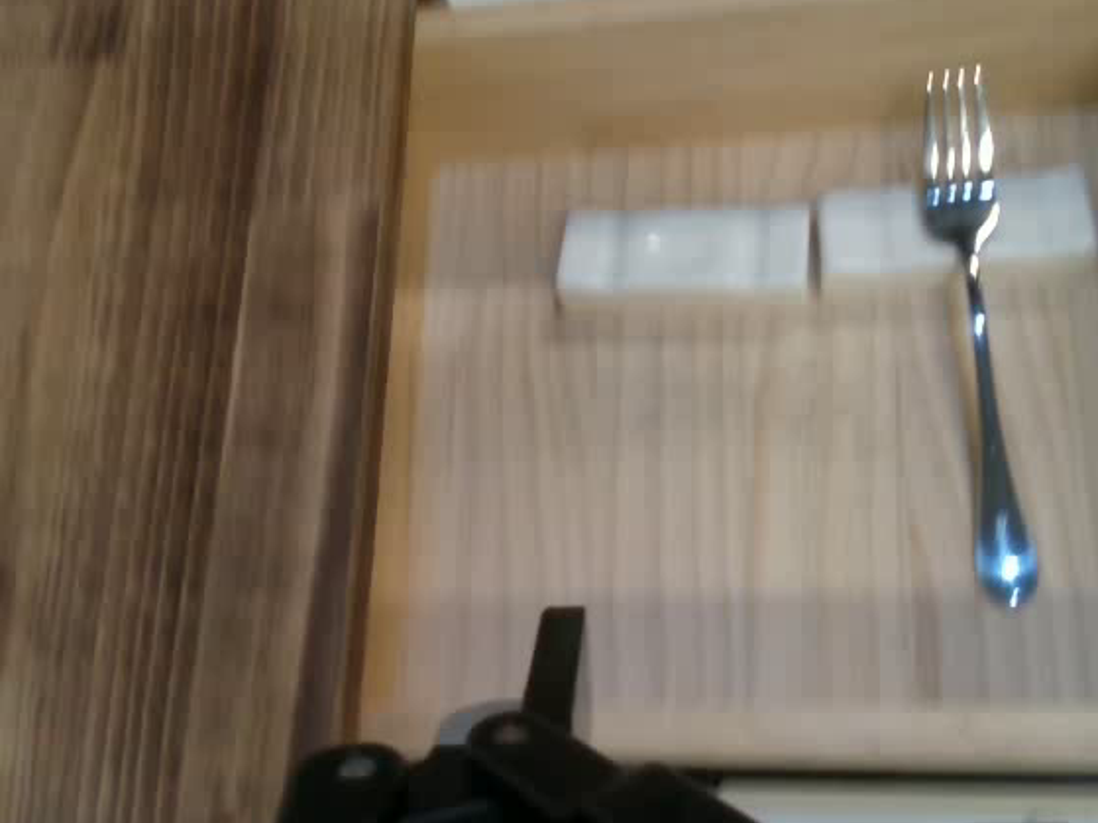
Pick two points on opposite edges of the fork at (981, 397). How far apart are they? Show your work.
Real size ≈ 21.6 cm
Endpoints: (947, 71), (1003, 604)
Apparent size = √((1003 - 947)² + (604 - 71)²) = 536 px
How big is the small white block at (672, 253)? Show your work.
Real size ≈ 10.3 cm
Endpoints: (560, 253), (808, 253)
Apparent size = 808 - 560 = 248 px
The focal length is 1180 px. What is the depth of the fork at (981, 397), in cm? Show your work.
Distance from the camera = focal length · real size / apparent size = 1180 · 21.6 / 536 = 47.6 cm
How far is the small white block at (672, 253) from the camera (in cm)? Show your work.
Distance from the camera = focal length · real size / apparent size = 1180 · 10.3 / 248 = 49.0 cm
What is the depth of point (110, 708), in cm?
37.6
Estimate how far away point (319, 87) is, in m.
0.439
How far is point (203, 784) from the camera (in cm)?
36.3
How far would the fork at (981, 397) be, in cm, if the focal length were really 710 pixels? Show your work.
Distance from the camera = focal length · real size / apparent size = 710 · 21.6 / 536 = 28.6 cm
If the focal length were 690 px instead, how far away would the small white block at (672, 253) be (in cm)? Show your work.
Distance from the camera = focal length · real size / apparent size = 690 · 10.3 / 248 = 28.7 cm
